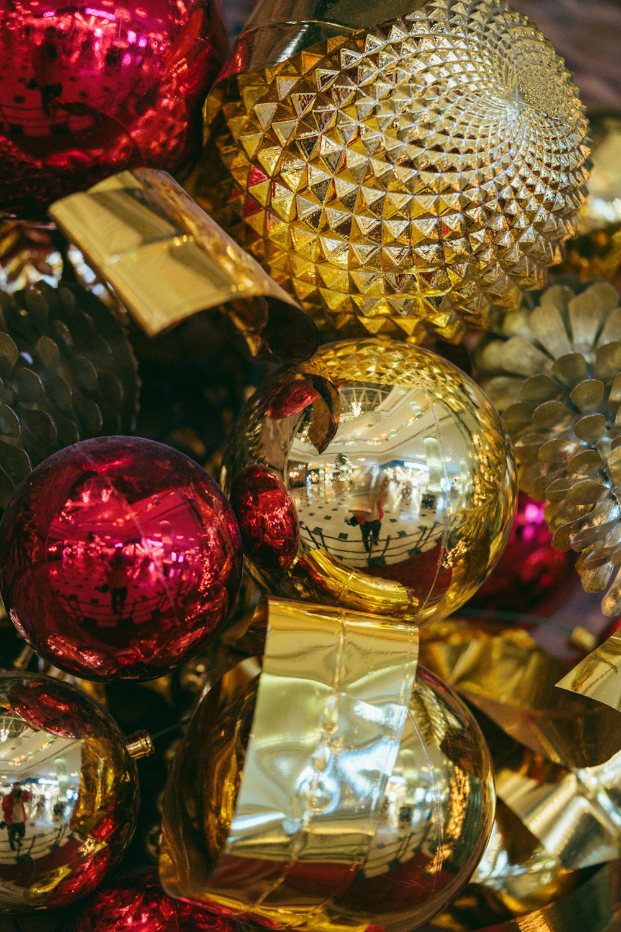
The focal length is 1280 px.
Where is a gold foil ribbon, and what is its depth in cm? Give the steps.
Position in the image: (313, 755)
Opposite edges: (238, 911), (369, 621)
Span in the image = sqrt((369 - 238)^2 + (911 - 621)^2) = 318 px
True span ≈ 8.1 cm
Distance from the camera = focal length * true span / span in the image = 1280 * 8.1 / 318 = 32.6 cm
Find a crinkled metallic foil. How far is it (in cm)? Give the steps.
Position in the image: (178, 262)
Opposite edges: (70, 195), (315, 347)
Span in the image = sqrt((315 - 70)^2 + (347 - 195)^2) = 288 px
True span ≈ 7.3 cm
Distance from the camera = focal length * true span / span in the image = 1280 * 7.3 / 288 = 32.4 cm
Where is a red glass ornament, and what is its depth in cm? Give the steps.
Position in the image: (525, 565)
Opposite edges: (505, 610), (544, 502)
Span in the image = sqrt((544 - 505)^2 + (610 - 502)^2) = 115 px
True span ≈ 4.3 cm
Distance from the camera = focal length * true span / span in the image = 1280 * 4.3 / 115 = 47.9 cm
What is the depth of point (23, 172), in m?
0.382
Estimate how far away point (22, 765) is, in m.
0.340
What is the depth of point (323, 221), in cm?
38.7
